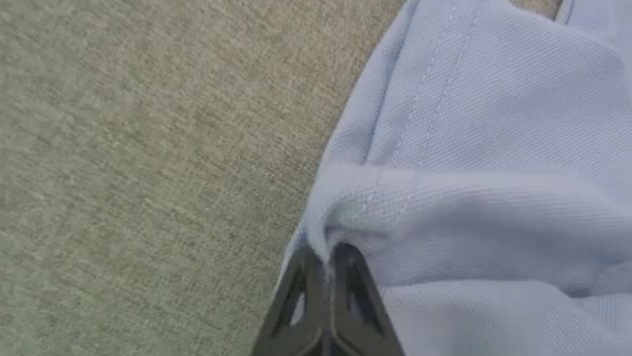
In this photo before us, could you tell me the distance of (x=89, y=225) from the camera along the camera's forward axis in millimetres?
116

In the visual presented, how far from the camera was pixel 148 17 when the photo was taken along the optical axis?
12.4 cm

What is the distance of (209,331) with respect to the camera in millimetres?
124

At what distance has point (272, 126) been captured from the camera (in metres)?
0.131

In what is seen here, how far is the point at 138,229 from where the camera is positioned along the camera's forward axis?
0.391 ft

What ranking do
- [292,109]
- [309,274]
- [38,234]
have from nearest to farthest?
[309,274] < [38,234] < [292,109]

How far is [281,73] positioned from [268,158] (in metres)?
0.023

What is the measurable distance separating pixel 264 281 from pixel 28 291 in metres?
0.053

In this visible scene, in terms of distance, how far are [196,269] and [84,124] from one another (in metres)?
0.043

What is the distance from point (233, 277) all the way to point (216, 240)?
0.034ft

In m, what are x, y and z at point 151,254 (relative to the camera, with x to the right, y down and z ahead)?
(-0.039, 0.018, 0.120)

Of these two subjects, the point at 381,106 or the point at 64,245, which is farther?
the point at 381,106

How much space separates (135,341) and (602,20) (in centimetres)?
19.0

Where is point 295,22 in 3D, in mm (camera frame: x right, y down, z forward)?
(-5, -42, 137)

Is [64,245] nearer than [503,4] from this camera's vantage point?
Yes

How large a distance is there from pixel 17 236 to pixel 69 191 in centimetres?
1.4

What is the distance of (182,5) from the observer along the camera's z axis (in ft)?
0.416

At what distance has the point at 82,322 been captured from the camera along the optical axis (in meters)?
0.116

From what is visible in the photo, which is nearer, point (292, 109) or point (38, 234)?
point (38, 234)

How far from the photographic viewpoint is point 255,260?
12.8 centimetres

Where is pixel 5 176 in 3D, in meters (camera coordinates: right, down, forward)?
(-0.068, 0.000, 0.112)

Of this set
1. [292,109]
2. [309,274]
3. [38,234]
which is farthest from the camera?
[292,109]

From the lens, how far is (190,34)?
0.127 m
